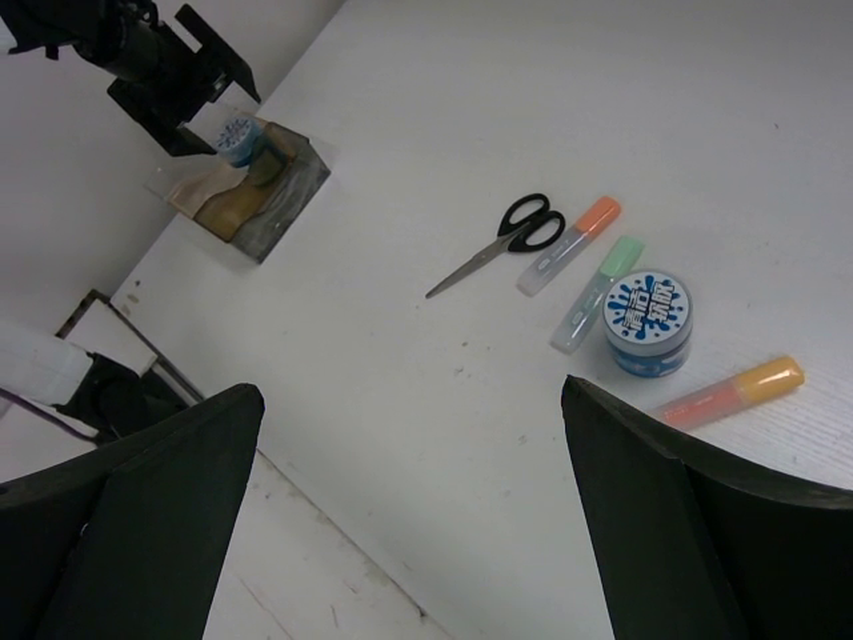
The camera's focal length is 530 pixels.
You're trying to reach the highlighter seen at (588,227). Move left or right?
Pretty sure it's right.
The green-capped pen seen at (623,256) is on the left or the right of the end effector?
Confirmed: right.
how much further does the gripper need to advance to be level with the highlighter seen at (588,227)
300 millimeters in the pointing direction.
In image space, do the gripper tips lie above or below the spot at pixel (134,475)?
The gripper tips appear above the spot at pixel (134,475) in the photo.
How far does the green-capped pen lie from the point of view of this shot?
Estimated at 463 millimeters.
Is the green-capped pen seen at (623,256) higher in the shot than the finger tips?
Yes.
